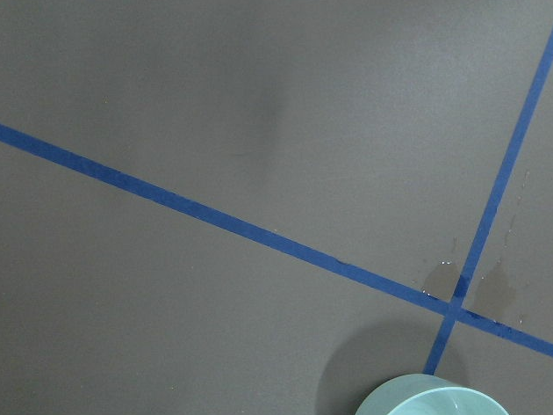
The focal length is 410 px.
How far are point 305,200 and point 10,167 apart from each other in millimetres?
189

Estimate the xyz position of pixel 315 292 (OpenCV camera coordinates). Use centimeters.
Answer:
(2.8, 6.0, 28.8)

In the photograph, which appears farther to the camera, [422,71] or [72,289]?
[422,71]

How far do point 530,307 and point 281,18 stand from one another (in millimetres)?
285

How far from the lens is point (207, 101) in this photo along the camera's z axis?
270 mm

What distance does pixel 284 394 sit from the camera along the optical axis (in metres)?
0.288

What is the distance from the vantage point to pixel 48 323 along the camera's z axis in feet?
0.857

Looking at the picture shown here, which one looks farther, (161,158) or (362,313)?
(362,313)

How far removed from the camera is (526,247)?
0.312m

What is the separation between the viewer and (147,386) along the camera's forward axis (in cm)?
27.3

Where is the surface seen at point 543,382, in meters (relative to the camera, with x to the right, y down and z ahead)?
(0.213, 0.139, 0.321)

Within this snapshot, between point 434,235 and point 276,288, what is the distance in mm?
124

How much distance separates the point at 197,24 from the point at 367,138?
137mm

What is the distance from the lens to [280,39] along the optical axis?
0.275 m

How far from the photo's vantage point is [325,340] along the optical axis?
290 millimetres

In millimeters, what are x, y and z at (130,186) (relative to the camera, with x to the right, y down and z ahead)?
(-95, -13, 265)

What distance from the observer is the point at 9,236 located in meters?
0.255

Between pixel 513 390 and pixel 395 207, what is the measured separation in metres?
0.177

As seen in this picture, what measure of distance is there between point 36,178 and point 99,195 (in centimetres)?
3.9

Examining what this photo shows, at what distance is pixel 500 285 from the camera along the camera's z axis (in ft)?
1.018
